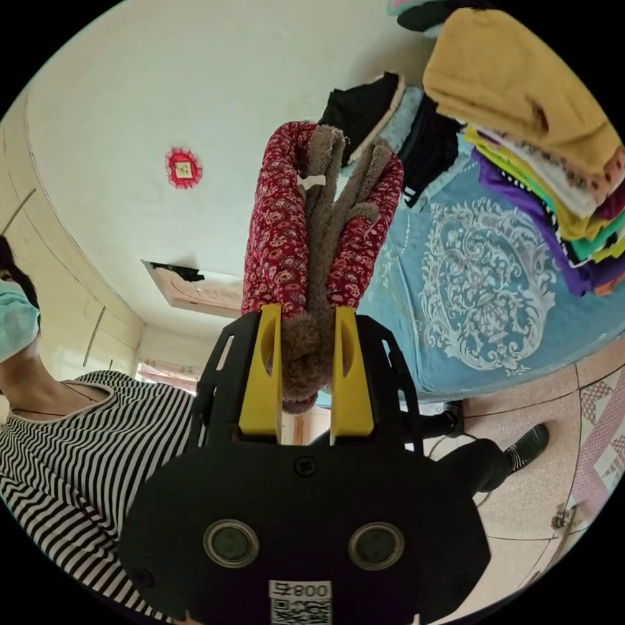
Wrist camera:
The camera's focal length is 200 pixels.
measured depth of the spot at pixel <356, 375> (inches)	3.0
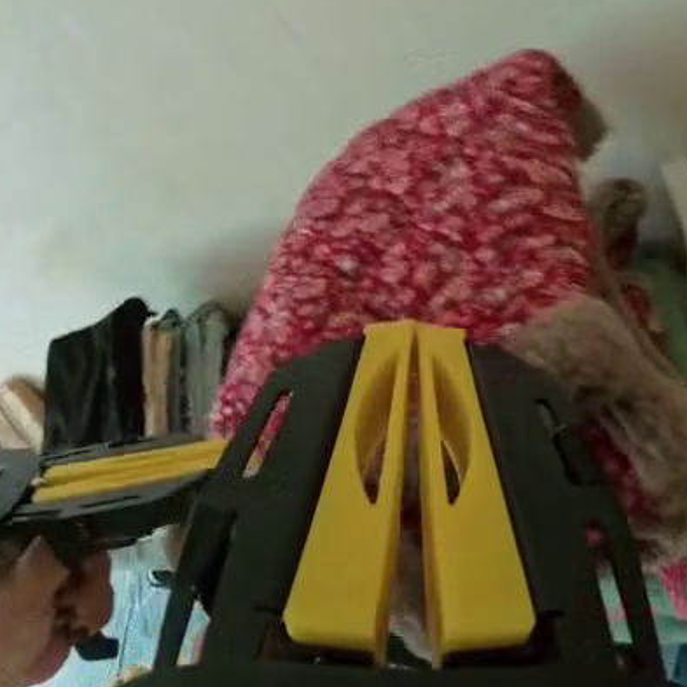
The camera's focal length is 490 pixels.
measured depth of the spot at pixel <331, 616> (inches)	2.4
